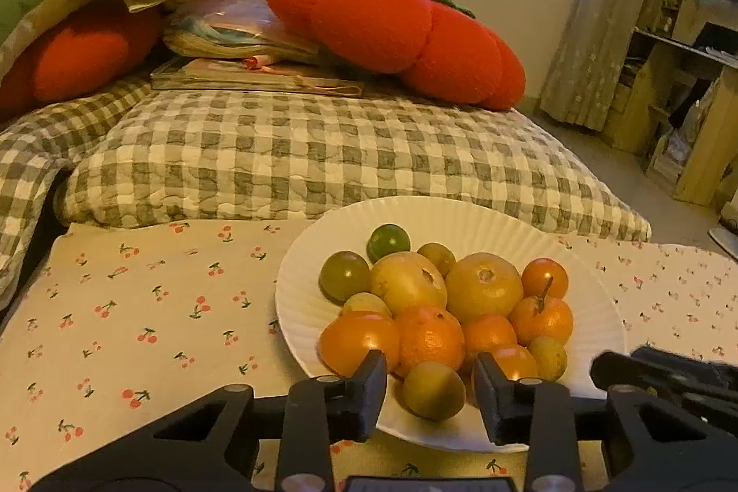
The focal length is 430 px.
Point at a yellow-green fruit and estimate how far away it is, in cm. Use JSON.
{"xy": [433, 390], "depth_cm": 18.1}
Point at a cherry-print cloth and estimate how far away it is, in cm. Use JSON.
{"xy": [128, 319], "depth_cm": 21.9}
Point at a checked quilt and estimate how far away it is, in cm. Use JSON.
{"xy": [327, 154], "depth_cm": 33.7}
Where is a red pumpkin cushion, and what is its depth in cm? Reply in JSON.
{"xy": [396, 28], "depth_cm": 38.6}
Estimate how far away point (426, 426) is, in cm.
17.7
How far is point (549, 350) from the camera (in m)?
0.22
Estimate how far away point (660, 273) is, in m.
0.41
